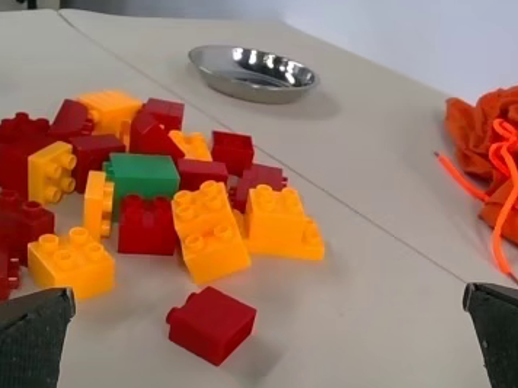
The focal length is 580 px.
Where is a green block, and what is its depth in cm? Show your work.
Location: (146, 176)
Edges: (116, 185), (177, 171)
Apparent size = sqrt((177 - 116)**2 + (185 - 171)**2) = 63 px
Physical size ~ 3.6 cm
Distance from the camera = focal length * physical size / apparent size = 580 * 3.6 / 63 = 33.1 cm
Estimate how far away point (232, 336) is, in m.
0.259
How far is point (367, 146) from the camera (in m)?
0.531
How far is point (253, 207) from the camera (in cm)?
33.6
